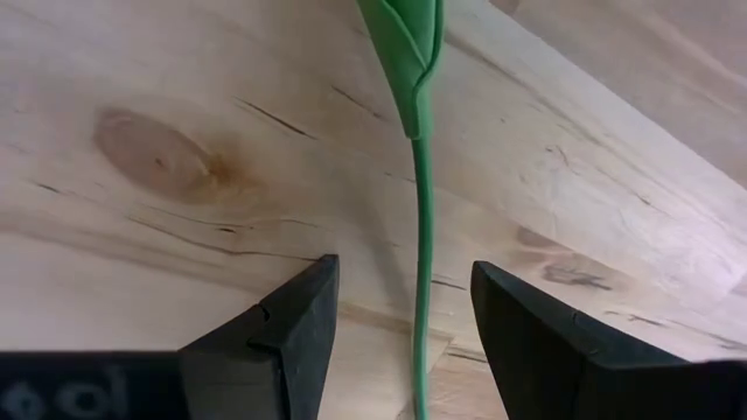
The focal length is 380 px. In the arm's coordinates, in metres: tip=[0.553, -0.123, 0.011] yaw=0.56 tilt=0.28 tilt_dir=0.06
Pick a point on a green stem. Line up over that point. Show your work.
Green stem: pixel (425, 235)
Where the gripper would land: (410, 278)
Offset right in the picture ≈ 0.003 m
Offset up in the picture ≈ 0.017 m
Picture right, in the arm's axes = (cos(yaw), sin(yaw)) = (cos(0.56), sin(0.56)) = (0.847, 0.531)
Picture up, in the arm's axes = (-sin(yaw), cos(yaw)) = (-0.531, 0.847)
Move = offset right × picture right + offset up × picture up = 0.003 × (0.847, 0.531) + 0.017 × (-0.531, 0.847) = (-0.006, 0.016) m
New position = tip + move = (0.553, -0.123) + (-0.006, 0.016) = (0.547, -0.107) m
Distance to move = √((-0.006)² + 0.016²) = 0.017 m
Lined up to begin with (within 0.02 m)? 0.017 < 0.02, so yes
